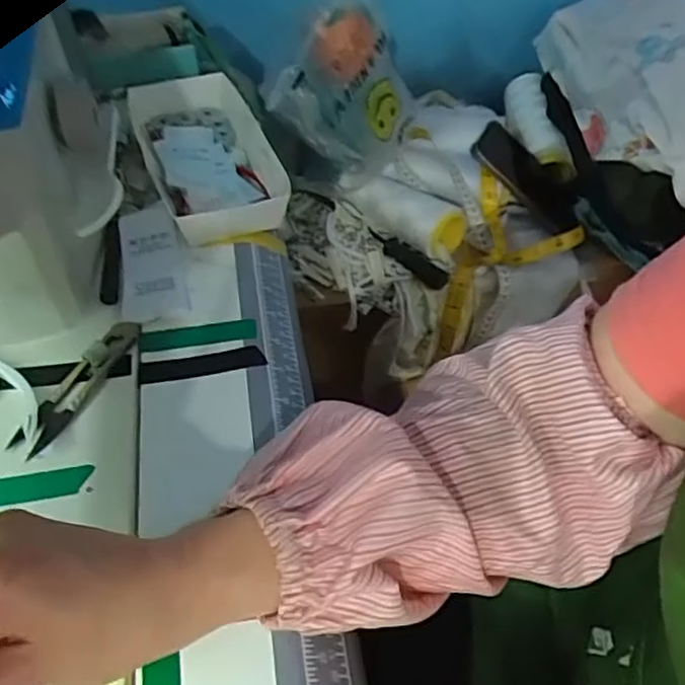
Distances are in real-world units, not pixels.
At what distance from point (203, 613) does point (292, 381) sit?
0.178 metres

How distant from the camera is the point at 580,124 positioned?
2.576ft

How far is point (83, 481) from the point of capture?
361 millimetres

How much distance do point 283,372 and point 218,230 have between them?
5.08 inches

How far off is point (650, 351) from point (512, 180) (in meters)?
0.554

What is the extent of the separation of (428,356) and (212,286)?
37.1 centimetres

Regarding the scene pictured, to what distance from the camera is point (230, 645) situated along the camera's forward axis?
292 millimetres

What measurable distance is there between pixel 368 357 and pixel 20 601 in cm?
55.9

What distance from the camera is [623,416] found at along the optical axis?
0.951ft

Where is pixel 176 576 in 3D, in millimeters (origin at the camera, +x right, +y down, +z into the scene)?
(-67, 94, 261)

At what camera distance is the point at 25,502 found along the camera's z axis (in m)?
0.354

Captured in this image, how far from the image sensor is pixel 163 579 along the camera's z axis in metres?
0.259

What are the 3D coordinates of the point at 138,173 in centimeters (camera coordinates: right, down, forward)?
(-17.0, -14.1, 54.1)

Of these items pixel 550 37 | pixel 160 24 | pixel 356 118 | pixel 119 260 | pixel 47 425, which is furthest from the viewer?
pixel 550 37

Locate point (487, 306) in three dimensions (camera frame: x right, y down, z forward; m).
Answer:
(0.168, -0.042, 0.750)

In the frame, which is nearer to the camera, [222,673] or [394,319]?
[222,673]

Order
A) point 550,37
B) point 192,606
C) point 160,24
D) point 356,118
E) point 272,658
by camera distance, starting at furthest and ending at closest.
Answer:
1. point 550,37
2. point 356,118
3. point 160,24
4. point 272,658
5. point 192,606

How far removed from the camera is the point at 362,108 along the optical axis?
69.3cm

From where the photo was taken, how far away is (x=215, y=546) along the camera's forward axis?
27.6cm

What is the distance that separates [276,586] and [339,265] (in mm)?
491

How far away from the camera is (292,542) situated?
0.278 m

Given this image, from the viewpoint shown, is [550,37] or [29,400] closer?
[29,400]

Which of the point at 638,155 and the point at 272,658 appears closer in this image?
the point at 272,658
